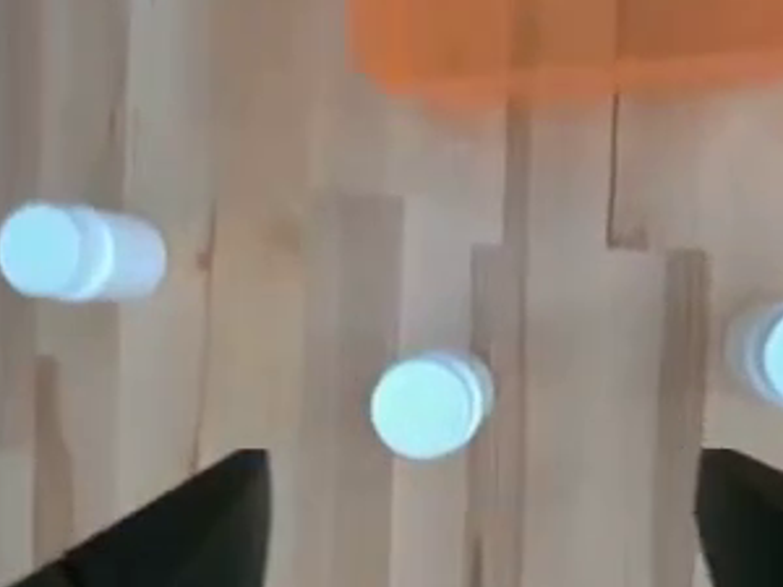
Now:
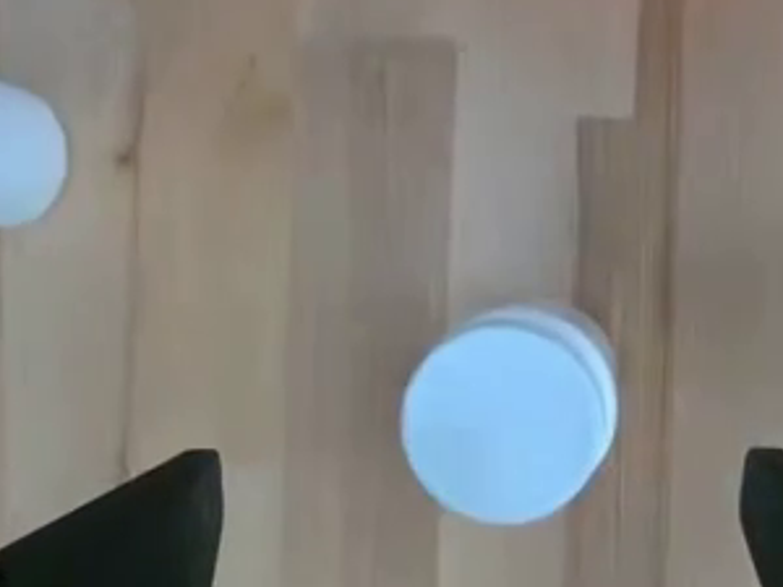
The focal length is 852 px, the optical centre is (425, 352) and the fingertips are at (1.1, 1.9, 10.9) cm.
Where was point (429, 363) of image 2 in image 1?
[384, 380]
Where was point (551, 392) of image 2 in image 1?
[450, 397]
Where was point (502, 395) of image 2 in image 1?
[423, 395]
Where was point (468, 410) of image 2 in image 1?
[408, 406]
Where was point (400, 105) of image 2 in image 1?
[369, 234]
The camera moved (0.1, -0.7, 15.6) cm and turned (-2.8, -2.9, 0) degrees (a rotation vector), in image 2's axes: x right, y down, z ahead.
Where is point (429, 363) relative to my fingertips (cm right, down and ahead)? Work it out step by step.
Match in image 1: (384, 380)
Lens distortion: small, but the point shifts too little to triangulate reliably
Estimated depth ≈ 15.1 cm
Right of the camera = (x - centre x) · depth / focal length = (429 - 425) · 15.1 / 852 = 0.1 cm
Down from the camera = (y - centre y) · depth / focal length = (363 - 352) · 15.1 / 852 = 0.2 cm
Offset = (right, down, depth) - fingertips = (0.1, 0.2, 15.1) - (1.1, 1.9, 10.9) = (-1.0, -1.7, 4.2) cm
Between the fingers? no
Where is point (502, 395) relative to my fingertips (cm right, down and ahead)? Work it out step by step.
Match in image 1: (423, 395)
Lens distortion: small
With the camera's turn undone = (423, 395) rotated by (2.8, 2.9, 0) degrees = (466, 353)
Disparity in y = 353 - 395 = -42 px
Pixels from centre = 353 - 352 = 1 px
Depth = (focal length · move down - pixels from centre · move ahead) / disparity = (852 · (-0.7) - 1 · 15.6) / (-42) = (-596.4 - 15.6) / (-42) = -612 / (-42) = 14.6 cm
Right of the camera = (x - centre x) · depth / focal length = (502 - 425) · 14.6 / 852 = 1.3 cm
Down from the camera = (y - centre y) · depth / focal length = (395 - 352) · 14.6 / 852 = 0.7 cm
Offset = (right, down, depth) - fingertips = (1.3, 0.7, 14.6) - (1.1, 1.9, 10.9) = (0.2, -1.2, 3.7) cm
Between the fingers? no
